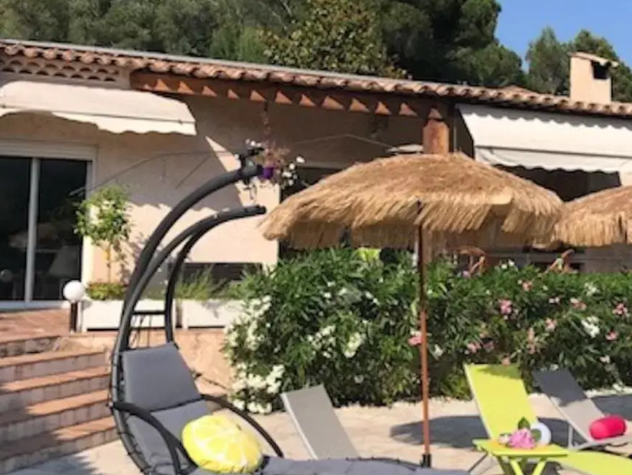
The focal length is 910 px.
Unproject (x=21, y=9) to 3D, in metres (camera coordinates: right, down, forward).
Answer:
(-12.18, -9.43, 38.01)

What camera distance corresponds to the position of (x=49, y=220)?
61.3ft

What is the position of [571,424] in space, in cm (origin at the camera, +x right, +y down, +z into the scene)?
(304, 221, 1085)

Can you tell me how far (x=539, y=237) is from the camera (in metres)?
10.7

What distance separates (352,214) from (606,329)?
936cm

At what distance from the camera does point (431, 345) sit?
15586 millimetres

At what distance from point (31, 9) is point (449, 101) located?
80.3ft

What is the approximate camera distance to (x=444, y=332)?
615 inches

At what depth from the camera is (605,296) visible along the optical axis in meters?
17.2

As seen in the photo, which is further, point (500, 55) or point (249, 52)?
point (500, 55)

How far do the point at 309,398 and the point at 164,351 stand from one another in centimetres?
152

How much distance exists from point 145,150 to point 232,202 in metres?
2.10

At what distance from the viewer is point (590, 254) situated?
21856 millimetres

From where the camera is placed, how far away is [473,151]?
68.2 ft

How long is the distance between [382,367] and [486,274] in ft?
9.39

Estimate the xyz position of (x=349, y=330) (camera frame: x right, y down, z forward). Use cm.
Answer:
(55, 147, 1463)

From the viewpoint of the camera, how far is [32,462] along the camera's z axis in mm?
11020

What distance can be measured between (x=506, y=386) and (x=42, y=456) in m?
5.54

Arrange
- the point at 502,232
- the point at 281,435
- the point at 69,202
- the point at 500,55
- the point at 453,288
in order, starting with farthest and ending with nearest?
the point at 500,55, the point at 69,202, the point at 453,288, the point at 281,435, the point at 502,232

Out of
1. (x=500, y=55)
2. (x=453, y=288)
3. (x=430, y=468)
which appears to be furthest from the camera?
(x=500, y=55)

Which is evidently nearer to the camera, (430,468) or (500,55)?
(430,468)

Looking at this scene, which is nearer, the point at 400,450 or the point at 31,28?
the point at 400,450

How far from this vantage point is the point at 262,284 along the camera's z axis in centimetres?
1452
